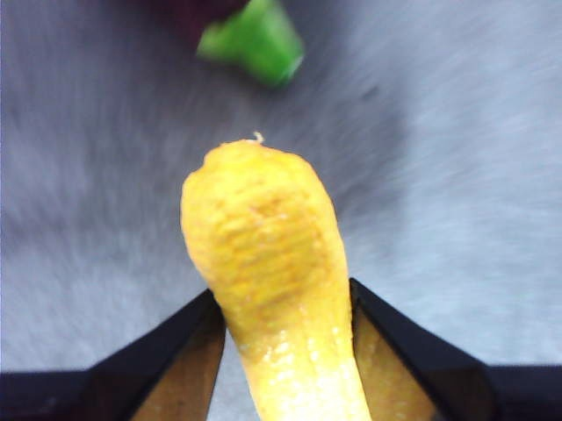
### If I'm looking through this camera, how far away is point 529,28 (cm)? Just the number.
15.3

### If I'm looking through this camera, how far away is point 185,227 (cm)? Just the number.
10.0

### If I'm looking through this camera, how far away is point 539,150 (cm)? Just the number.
16.5

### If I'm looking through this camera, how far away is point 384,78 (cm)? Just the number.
14.6

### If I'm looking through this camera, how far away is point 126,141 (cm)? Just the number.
13.3

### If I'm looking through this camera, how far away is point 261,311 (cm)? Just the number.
10.0

